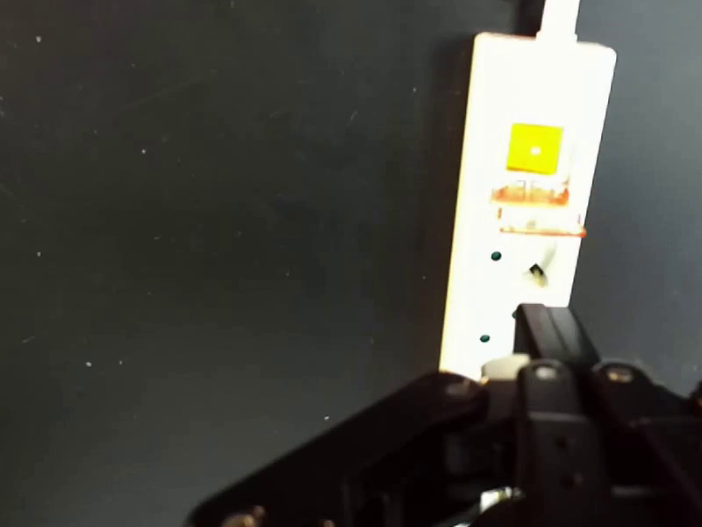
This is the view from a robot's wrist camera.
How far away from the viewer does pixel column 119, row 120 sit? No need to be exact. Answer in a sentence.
Pixel column 119, row 120 has a depth from the camera of 30 centimeters.
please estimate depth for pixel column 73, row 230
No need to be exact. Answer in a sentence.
The depth of pixel column 73, row 230 is 32 centimeters.
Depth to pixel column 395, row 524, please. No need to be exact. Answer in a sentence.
Looking through the camera, pixel column 395, row 524 is about 11 centimeters away.
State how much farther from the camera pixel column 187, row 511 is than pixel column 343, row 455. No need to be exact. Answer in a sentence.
The depth of pixel column 187, row 511 minus the depth of pixel column 343, row 455 comes out to 28 centimeters.
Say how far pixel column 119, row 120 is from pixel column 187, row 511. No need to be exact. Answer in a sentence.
The estimated distance from pixel column 187, row 511 to pixel column 119, row 120 is 22 centimeters.
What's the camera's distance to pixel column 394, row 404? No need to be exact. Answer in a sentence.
From where the picture was taken, pixel column 394, row 404 is about 11 centimeters away.
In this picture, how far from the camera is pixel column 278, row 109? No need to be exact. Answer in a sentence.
In this image, the depth of pixel column 278, row 109 is roughly 29 centimeters.
